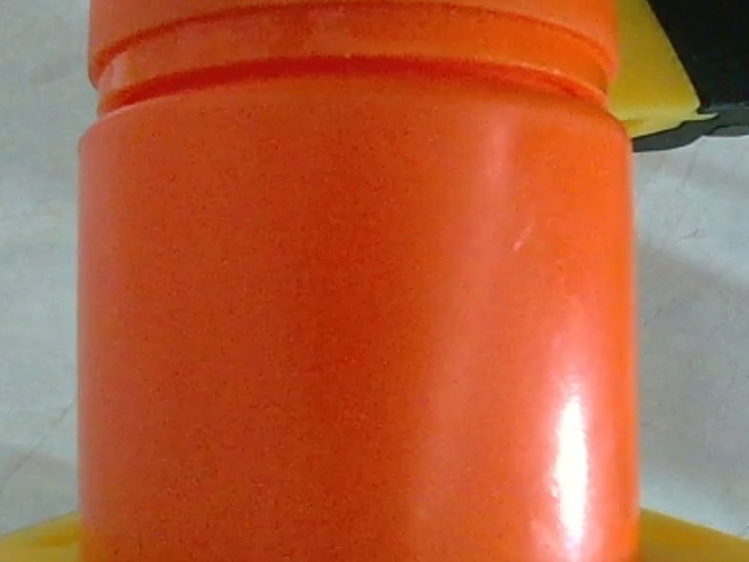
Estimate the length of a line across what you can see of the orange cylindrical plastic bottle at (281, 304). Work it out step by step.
Physical size ≈ 5.0 cm
Edge pixels: (80, 304), (631, 304)
Apparent size = 631 - 80 = 551 px
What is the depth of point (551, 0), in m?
0.062
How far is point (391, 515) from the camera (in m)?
0.057
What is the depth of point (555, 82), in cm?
6.4
